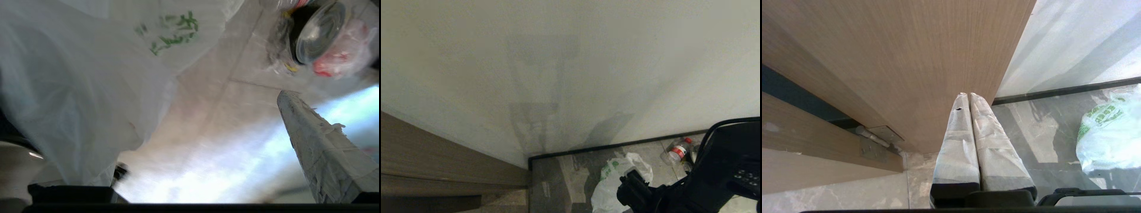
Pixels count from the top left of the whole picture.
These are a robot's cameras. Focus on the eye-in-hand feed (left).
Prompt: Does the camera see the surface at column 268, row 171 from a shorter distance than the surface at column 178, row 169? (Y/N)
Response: N

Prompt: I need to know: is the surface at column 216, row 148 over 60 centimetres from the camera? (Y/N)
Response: Y

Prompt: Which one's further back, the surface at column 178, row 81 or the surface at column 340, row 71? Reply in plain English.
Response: It would be the surface at column 340, row 71.

